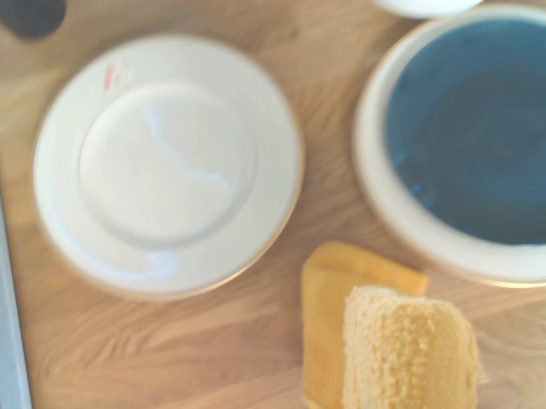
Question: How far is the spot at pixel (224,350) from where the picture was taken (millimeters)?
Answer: 455 mm

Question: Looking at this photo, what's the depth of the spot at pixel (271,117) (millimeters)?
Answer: 479 mm

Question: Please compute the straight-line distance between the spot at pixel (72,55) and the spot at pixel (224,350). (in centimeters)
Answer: 33.8 cm

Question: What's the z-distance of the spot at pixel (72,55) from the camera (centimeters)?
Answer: 53.3 cm

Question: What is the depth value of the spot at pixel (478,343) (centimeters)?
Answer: 43.7 cm

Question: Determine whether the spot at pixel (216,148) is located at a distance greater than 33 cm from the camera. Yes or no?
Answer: yes

